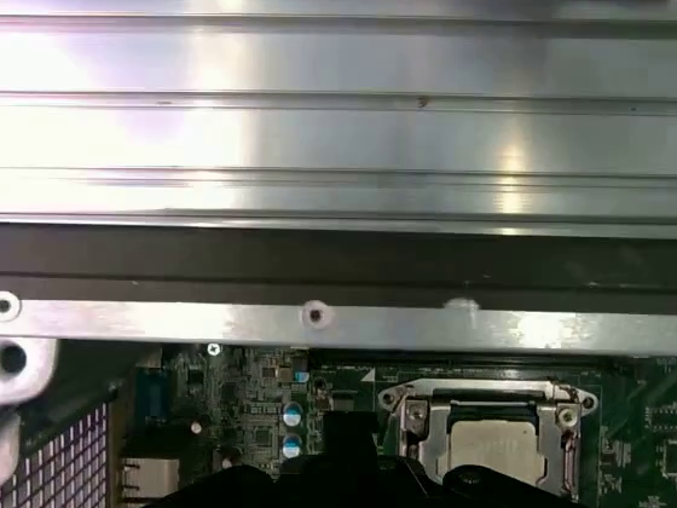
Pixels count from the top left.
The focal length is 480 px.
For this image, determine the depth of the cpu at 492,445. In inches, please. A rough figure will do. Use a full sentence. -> Measured from the camera, the cpu at 492,445 is 9 in away.
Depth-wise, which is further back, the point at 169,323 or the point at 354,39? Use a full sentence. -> Between the point at 169,323 and the point at 354,39, the object deeper in the scene is the point at 354,39.
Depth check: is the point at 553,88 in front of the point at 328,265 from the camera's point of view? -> nope
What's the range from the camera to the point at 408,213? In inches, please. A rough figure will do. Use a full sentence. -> From where the picture was taken, the point at 408,213 is about 10 in away.
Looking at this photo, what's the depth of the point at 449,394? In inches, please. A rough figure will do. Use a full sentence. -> The camera is separated from the point at 449,394 by 9 in.
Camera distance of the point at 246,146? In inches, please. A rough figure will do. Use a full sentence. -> The depth at the point at 246,146 is 10 in.
